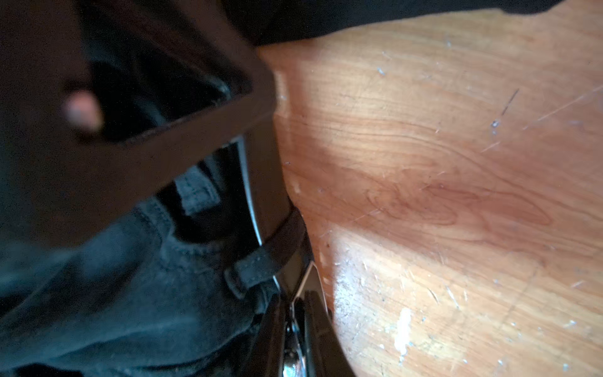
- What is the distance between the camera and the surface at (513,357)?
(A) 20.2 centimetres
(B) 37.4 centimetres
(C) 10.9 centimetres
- C
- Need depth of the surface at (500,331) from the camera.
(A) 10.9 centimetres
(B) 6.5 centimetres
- A
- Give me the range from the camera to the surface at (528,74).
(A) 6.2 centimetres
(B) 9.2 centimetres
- B
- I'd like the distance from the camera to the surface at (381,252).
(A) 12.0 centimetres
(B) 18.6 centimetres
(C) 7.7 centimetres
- A
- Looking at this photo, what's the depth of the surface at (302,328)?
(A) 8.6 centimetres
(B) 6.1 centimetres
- A
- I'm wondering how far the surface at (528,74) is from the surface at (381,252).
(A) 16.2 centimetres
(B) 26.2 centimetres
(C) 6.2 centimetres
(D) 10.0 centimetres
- D
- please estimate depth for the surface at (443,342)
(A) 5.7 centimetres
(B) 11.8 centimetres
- B
